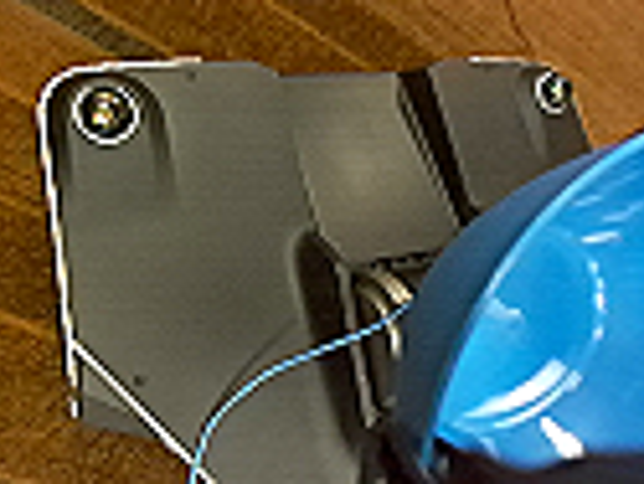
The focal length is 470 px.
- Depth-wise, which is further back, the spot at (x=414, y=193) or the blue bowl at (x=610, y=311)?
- the spot at (x=414, y=193)
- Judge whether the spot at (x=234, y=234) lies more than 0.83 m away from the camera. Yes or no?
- no
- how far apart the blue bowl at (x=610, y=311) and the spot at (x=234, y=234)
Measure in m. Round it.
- 0.32 m
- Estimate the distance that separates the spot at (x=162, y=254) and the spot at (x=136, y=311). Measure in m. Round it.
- 0.05 m
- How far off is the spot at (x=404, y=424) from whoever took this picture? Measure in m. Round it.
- 0.13 m
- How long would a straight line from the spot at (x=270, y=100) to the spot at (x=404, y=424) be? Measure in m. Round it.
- 0.40 m
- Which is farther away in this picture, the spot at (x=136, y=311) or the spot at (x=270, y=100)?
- the spot at (x=270, y=100)
